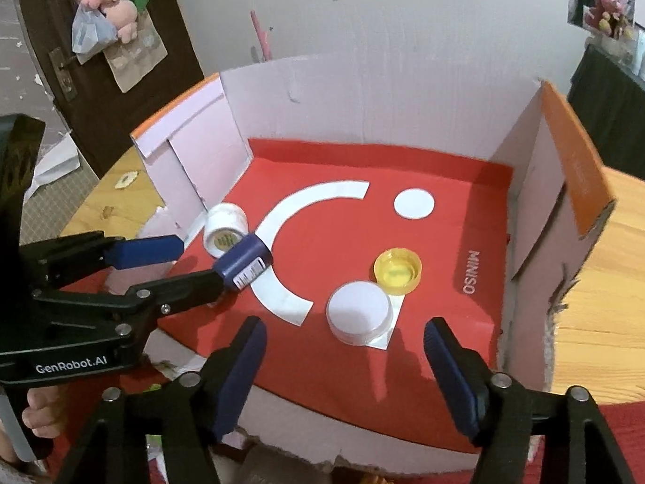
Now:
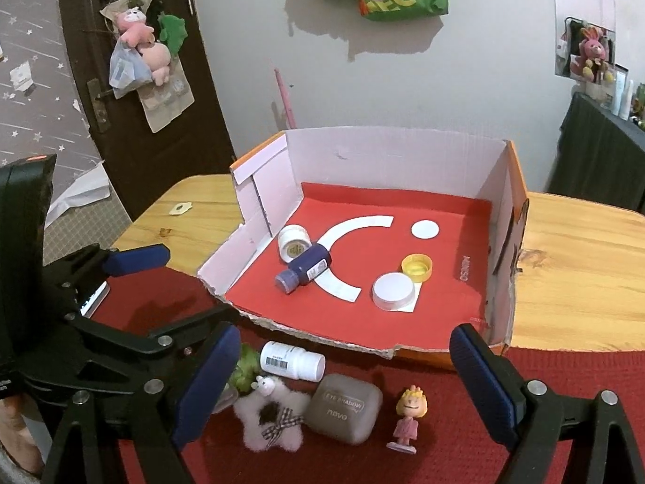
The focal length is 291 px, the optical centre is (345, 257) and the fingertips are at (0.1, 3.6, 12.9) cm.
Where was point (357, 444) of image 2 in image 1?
out of view
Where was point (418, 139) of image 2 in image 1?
[408, 71]
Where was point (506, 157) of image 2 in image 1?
[540, 103]
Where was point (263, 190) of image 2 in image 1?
[188, 157]
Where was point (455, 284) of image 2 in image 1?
[455, 300]
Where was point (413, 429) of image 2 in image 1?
out of view
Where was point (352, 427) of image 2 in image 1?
out of view
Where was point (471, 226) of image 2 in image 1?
[482, 201]
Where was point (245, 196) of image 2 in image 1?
[161, 169]
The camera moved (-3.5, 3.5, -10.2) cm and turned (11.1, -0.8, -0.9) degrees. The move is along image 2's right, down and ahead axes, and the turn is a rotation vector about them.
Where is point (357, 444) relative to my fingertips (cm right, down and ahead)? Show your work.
Same point in image 1: out of view, so can't triangulate
Depth by eye ≈ 17.7 cm
Right of the camera ≈ 0.8 cm
Down from the camera ≈ 13.4 cm
Offset = (right, down, depth) − fingertips = (0.8, 13.4, 17.7) − (0.1, 3.6, 12.9) = (0.7, 9.8, 4.8) cm
Would closing now pinch that exact spot? no
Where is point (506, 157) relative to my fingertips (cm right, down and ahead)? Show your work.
Same point in image 1: (540, 103)
Lens distortion: too large to triangulate
Depth by eye ≈ 26.0 cm
Right of the camera ≈ 17.0 cm
Down from the camera ≈ -10.7 cm
Offset = (right, down, depth) − fingertips = (17.0, -10.7, 26.0) − (0.1, 3.6, 12.9) = (16.9, -14.3, 13.1) cm
Would closing now pinch that exact spot? no
